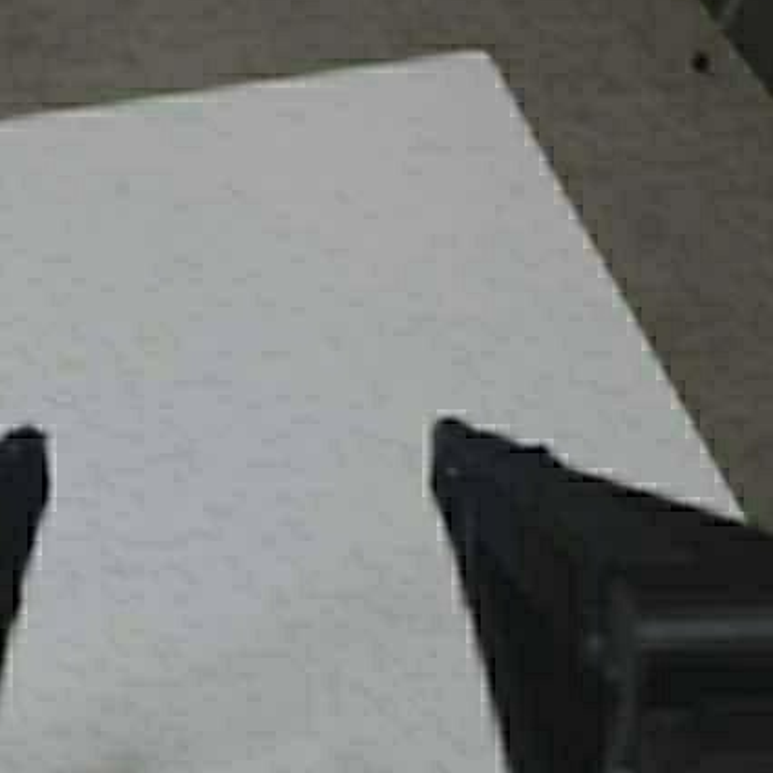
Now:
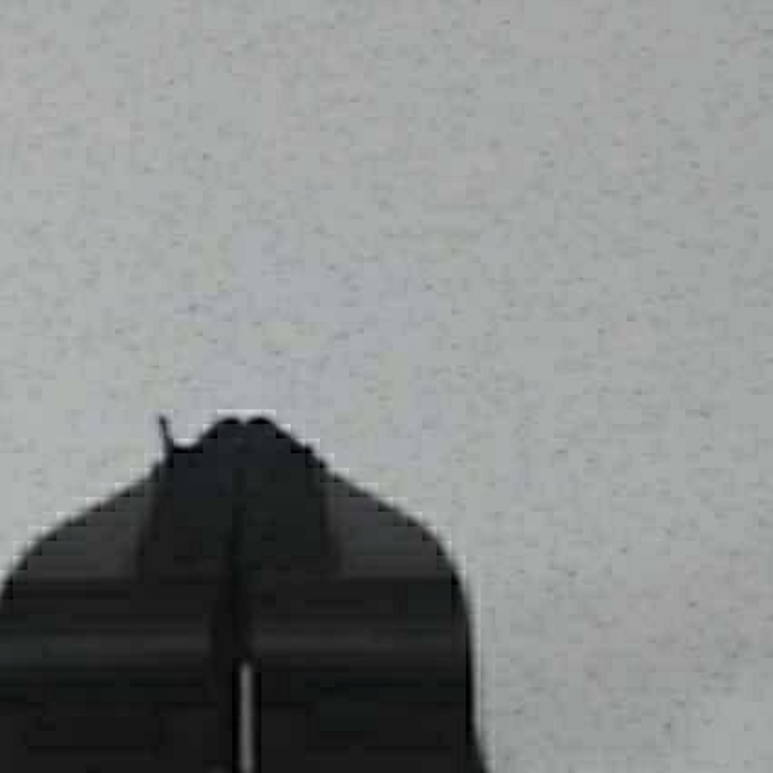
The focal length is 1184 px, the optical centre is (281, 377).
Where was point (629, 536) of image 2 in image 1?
[38, 680]
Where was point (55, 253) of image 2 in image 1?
out of view
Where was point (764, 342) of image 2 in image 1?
[152, 490]
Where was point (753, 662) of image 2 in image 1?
[152, 771]
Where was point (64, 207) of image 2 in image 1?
out of view
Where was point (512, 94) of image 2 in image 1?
out of view
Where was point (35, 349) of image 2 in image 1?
out of view
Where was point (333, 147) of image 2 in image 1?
out of view
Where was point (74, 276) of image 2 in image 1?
out of view
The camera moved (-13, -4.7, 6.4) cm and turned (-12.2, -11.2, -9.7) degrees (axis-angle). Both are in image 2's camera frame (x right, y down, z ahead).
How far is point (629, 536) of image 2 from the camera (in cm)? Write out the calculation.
In image 1: (38, 680)
Lens distortion: small
Corrected for the turn = (38, 680) rotated by (12.2, 11.2, 9.7) degrees = (252, 395)
Disparity in x = 252 - 629 = -377 px
Pixels from centre = 252 - 281 = -29 px
Depth = (focal length * move right - pixels from centre * move ahead) / disparity = (1184 * (-13) - (-29) * 6.4) / (-377) = (-15392 - (-185.6)) / (-377) = -15206.4 / (-377) = 40.3 cm
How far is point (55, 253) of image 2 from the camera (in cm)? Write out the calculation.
In image 1: out of view, so can't triangulate
Depth by eye: about 45.4 cm
